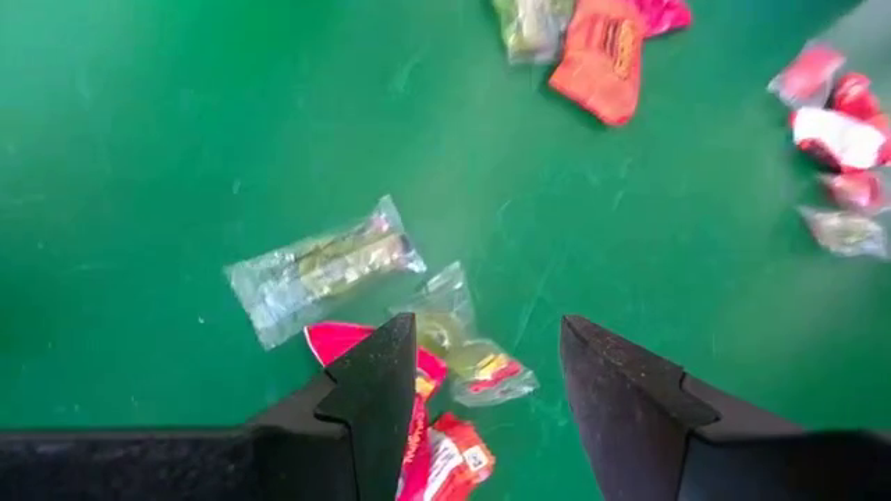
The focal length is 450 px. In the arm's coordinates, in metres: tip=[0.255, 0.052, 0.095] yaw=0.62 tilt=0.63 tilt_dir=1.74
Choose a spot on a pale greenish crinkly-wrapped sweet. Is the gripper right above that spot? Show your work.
Pale greenish crinkly-wrapped sweet: at (288, 283)
Going straight down, the gripper lands at: (403, 343)
Offset right in the picture ≈ -0.051 m
Offset up in the picture ≈ 0.025 m
Picture right, in the arm's axes = (cos(yaw), sin(yaw)) = (cos(0.62), sin(0.62)) = (0.814, 0.581)
Picture up, in the arm's axes = (-sin(yaw), cos(yaw)) = (-0.581, 0.814)
Move = offset right × picture right + offset up × picture up = -0.051 × (0.814, 0.581) + 0.025 × (-0.581, 0.814) = (-0.056, -0.009) m
New position = tip + move = (0.255, 0.052) + (-0.056, -0.009) = (0.199, 0.043) m
Length of the move = √((-0.056)² + (-0.009)²) = 0.057 m
Lined up (within 0.02 m)? 0.057 ≥ 0.02, so no
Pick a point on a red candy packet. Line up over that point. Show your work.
Red candy packet: at (595, 77)
Going straight down, the gripper lands at: (403, 343)
Offset right in the picture ≈ 0.104 m
Offset up in the picture ≈ 0.147 m
Picture right, in the arm's axes = (cos(yaw), sin(yaw)) = (cos(0.62), sin(0.62)) = (0.814, 0.581)
Picture up, in the arm's axes = (-sin(yaw), cos(yaw)) = (-0.581, 0.814)
Move = offset right × picture right + offset up × picture up = 0.104 × (0.814, 0.581) + 0.147 × (-0.581, 0.814) = (-0.001, 0.180) m
New position = tip + move = (0.255, 0.052) + (-0.001, 0.180) = (0.254, 0.232) m
Length of the move = √((-0.001)² + 0.180²) = 0.180 m
Lined up to begin with (within 0.02 m)? 0.180 ≥ 0.02, so no
